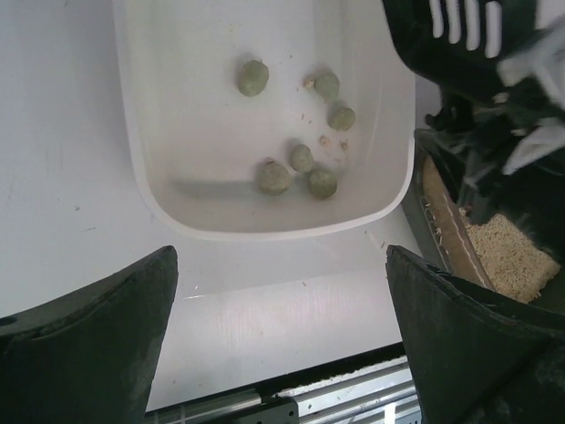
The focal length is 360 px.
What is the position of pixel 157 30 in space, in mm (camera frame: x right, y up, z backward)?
(-119, 172, -334)

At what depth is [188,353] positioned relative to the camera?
0.37 meters

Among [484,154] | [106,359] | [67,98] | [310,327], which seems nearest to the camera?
[106,359]

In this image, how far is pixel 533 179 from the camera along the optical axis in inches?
7.95

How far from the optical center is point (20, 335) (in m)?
0.06

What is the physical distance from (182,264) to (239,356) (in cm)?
12.4

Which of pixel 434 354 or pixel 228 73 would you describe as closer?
pixel 434 354

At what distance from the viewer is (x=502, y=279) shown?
525mm

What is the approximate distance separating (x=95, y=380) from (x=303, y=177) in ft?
1.09

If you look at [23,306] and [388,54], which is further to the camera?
[388,54]

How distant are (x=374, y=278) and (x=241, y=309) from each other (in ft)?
0.59

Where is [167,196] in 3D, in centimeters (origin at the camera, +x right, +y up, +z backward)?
(-11.1, 1.5, -34.3)

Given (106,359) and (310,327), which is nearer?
(106,359)

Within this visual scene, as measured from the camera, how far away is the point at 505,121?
19.6 cm

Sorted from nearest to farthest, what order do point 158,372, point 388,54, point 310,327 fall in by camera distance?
1. point 158,372
2. point 388,54
3. point 310,327

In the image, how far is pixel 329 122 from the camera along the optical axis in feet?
1.33

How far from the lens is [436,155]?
0.981ft

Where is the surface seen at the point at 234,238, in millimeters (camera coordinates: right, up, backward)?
(-41, -22, -302)

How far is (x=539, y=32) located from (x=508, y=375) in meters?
0.17

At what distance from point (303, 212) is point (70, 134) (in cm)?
23.9

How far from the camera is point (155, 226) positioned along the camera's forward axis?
351mm

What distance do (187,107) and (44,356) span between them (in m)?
0.32

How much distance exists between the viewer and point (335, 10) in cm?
40.7
